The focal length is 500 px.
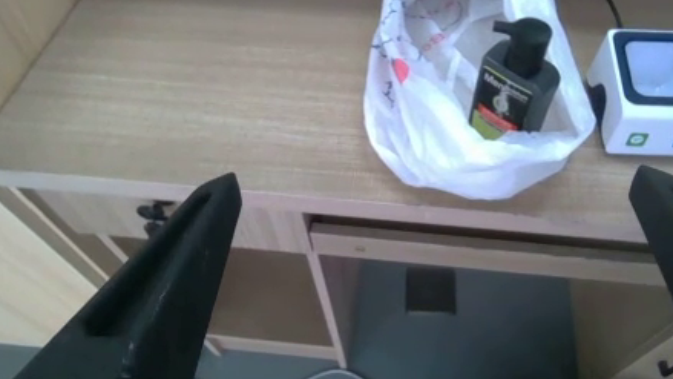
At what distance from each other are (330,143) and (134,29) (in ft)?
0.948

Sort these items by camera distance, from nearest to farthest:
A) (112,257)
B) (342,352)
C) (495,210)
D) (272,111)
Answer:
(495,210), (272,111), (112,257), (342,352)

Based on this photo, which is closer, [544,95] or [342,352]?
[544,95]

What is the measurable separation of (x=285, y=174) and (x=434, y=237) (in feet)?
0.586

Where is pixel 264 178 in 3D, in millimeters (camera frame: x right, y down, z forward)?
(-65, -9, 476)

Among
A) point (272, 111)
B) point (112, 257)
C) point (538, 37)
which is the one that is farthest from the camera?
point (112, 257)

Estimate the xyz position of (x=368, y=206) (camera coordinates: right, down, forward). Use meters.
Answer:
(0.030, 0.016, 0.460)

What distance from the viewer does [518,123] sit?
0.429m

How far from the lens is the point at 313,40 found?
58.5 centimetres

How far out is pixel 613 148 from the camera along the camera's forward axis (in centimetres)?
46.0

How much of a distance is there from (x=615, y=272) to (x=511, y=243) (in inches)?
5.11

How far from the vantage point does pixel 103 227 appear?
1.992ft

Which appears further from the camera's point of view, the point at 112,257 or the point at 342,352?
the point at 342,352

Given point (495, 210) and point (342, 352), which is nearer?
point (495, 210)

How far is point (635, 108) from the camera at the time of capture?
432 mm

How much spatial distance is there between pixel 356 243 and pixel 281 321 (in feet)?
1.667

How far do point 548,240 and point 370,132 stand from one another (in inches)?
9.32

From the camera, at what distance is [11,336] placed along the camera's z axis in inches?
41.46

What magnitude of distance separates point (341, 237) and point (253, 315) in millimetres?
531

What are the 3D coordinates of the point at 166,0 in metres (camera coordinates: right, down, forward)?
(-0.203, -0.227, 0.641)

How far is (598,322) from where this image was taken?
91.8cm

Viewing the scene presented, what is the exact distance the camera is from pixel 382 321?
1.114 metres

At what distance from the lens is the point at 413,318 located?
1112 mm
